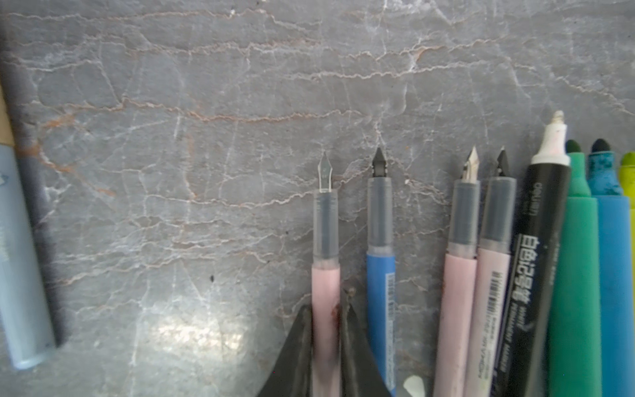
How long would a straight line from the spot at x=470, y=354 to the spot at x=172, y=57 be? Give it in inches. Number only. 7.0
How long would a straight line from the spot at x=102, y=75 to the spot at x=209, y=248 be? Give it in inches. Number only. 3.3
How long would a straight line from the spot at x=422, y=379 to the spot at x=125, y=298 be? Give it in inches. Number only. 5.2
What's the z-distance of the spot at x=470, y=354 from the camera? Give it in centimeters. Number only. 9.4
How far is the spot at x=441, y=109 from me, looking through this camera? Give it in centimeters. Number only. 10.9
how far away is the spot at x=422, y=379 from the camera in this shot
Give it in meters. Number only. 0.100
